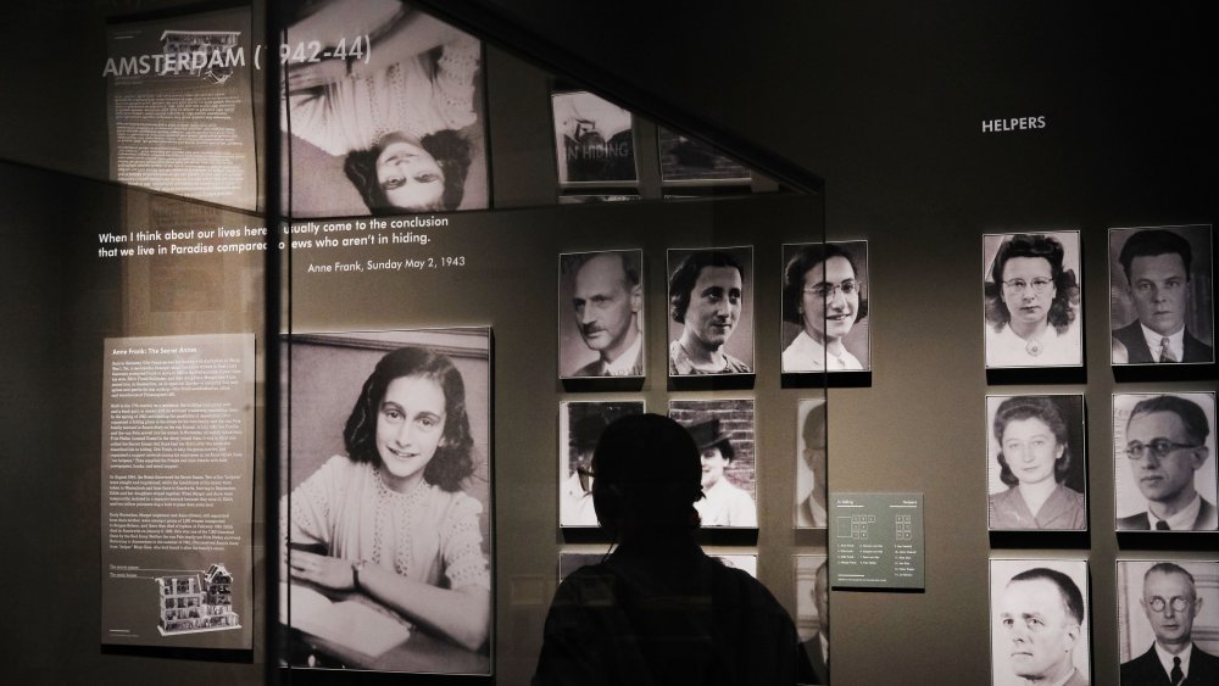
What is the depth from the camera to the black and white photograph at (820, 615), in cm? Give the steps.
Edges: (817, 563), (820, 685)
Actual size across the view ≈ 27.0 cm
Apparent size = √((820 - 817)² + (685 - 563)²) = 122 px
Focal length ≈ 1190 px
Distance = focal length · actual size / apparent size = 1190 · 27.0 / 122 = 263.4 cm
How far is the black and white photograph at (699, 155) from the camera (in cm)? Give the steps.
Edges: (661, 170), (751, 170)
Actual size across the view ≈ 15.7 cm
Apparent size = 751 - 661 = 90 px
Distance = focal length · actual size / apparent size = 1190 · 15.7 / 90 = 207.6 cm
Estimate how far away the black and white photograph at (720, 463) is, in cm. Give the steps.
Edges: (711, 399), (714, 528)
Actual size across the view ≈ 22.4 cm
Apparent size = √((714 - 711)² + (528 - 399)²) = 129 px
Distance = focal length · actual size / apparent size = 1190 · 22.4 / 129 = 206.6 cm
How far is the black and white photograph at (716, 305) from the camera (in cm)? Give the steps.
Edges: (708, 249), (712, 377)
Actual size across the view ≈ 22.3 cm
Apparent size = √((712 - 708)² + (377 - 249)²) = 128 px
Distance = focal length · actual size / apparent size = 1190 · 22.3 / 128 = 207.3 cm
